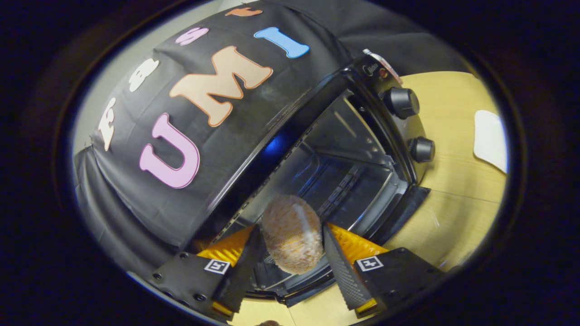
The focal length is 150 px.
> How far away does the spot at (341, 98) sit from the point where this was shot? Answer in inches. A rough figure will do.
4 inches
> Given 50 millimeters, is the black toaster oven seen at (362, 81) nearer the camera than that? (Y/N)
N
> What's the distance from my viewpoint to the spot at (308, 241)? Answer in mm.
110 millimeters
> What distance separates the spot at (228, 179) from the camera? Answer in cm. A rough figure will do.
8 centimeters
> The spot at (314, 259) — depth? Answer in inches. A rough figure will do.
4 inches
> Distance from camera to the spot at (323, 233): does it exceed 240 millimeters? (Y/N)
N
